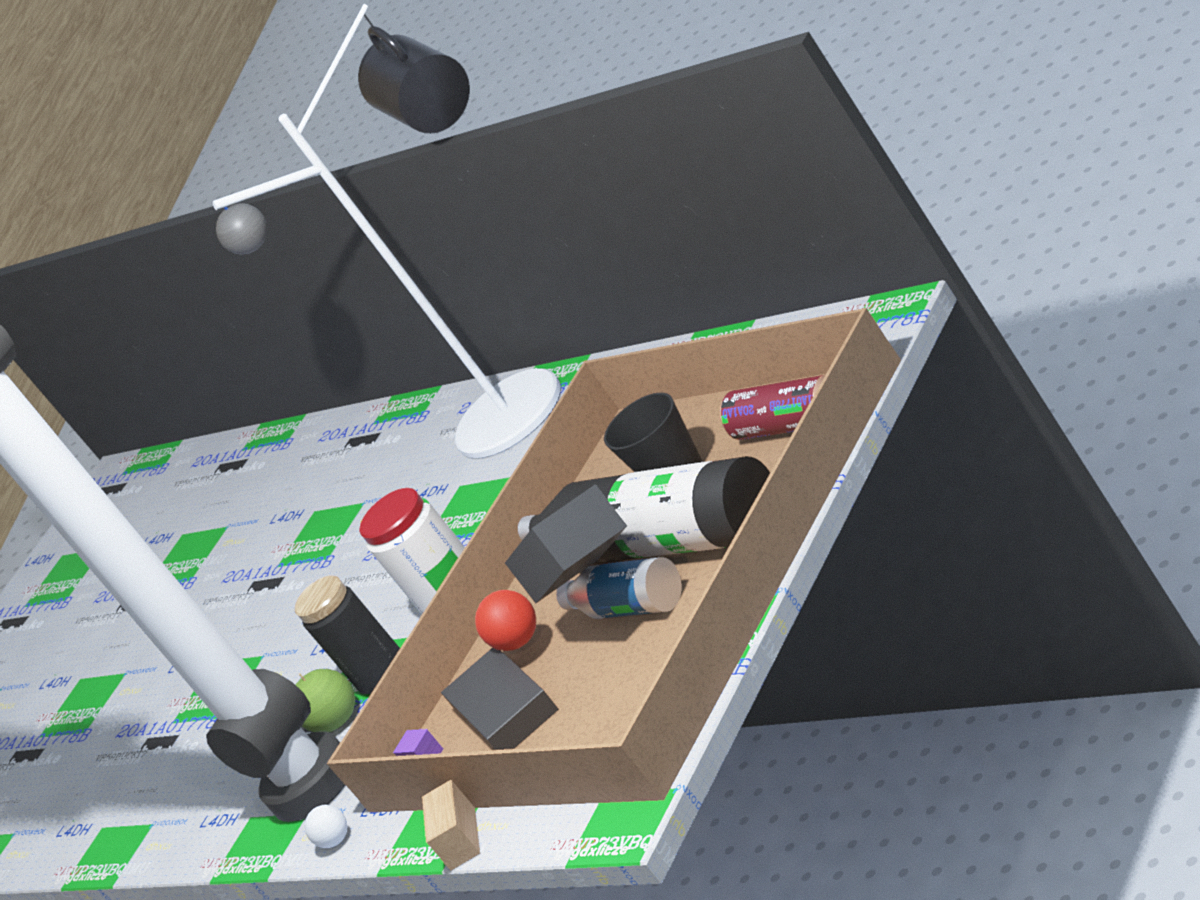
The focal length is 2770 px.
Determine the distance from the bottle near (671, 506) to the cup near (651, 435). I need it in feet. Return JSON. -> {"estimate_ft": 0.5}
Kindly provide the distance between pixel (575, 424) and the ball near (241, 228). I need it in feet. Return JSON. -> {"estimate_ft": 1.4}
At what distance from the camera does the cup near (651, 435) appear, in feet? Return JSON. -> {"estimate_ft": 9.5}
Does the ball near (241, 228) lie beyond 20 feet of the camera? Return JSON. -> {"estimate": false}
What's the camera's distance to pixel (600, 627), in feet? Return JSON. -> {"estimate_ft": 9.2}
